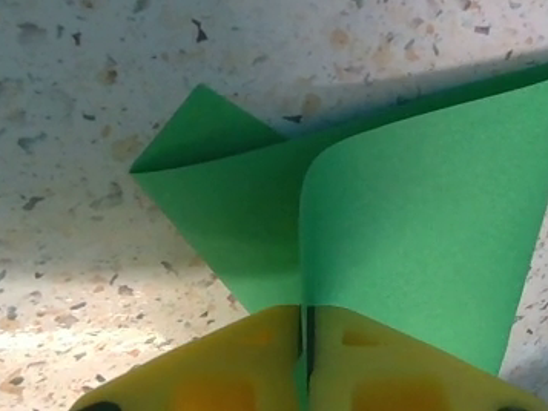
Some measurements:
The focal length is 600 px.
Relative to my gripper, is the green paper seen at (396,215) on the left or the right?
Right.
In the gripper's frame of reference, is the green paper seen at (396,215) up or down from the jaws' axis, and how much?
Up: 0.008 m.
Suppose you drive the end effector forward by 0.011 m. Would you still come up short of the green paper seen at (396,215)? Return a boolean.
True
